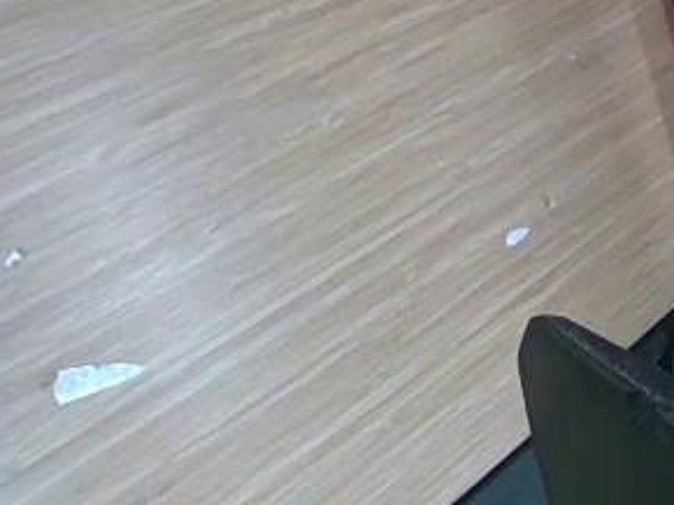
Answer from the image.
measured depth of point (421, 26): 42 cm
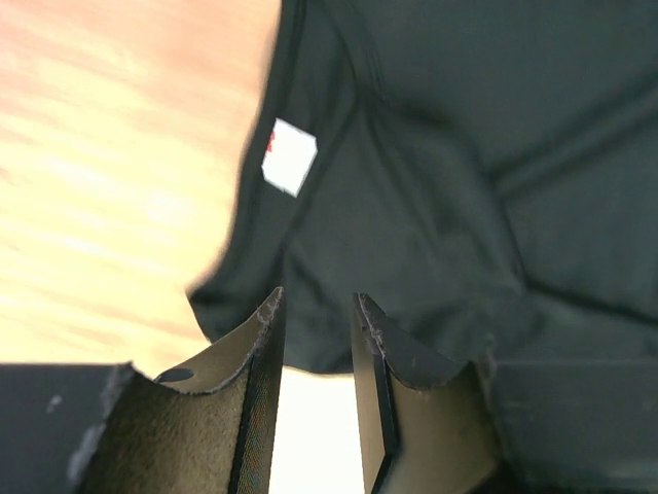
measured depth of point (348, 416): 31 cm
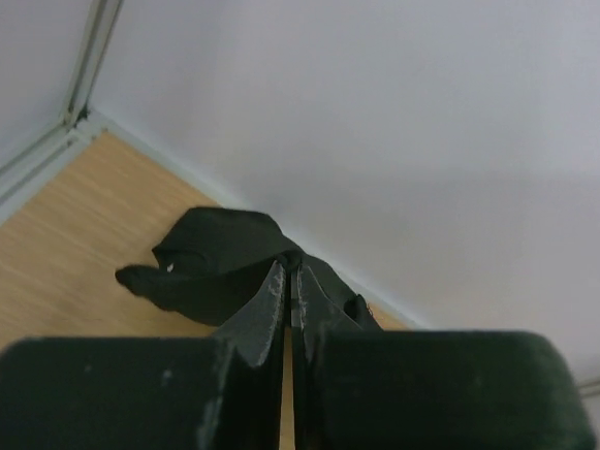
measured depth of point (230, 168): 72 cm
